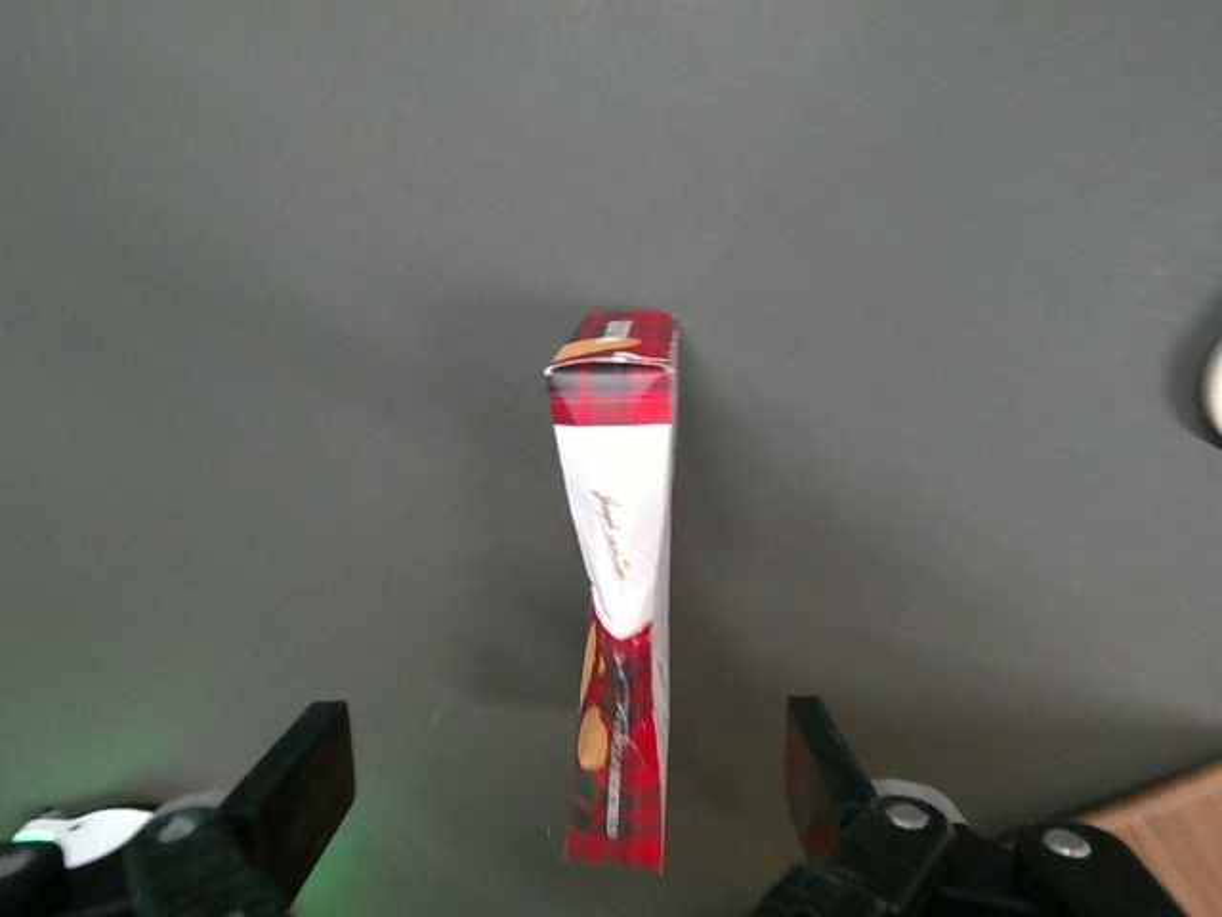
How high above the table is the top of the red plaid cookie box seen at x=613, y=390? 10.8 centimeters.
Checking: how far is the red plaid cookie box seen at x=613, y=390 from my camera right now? 22.3 centimeters.
